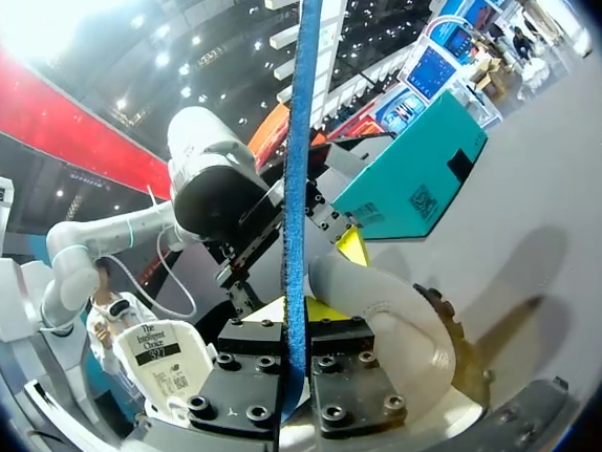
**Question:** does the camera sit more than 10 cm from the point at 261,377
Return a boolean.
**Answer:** false

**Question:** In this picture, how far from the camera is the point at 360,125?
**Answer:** approximately 667 cm

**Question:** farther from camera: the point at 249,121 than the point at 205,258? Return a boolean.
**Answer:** true

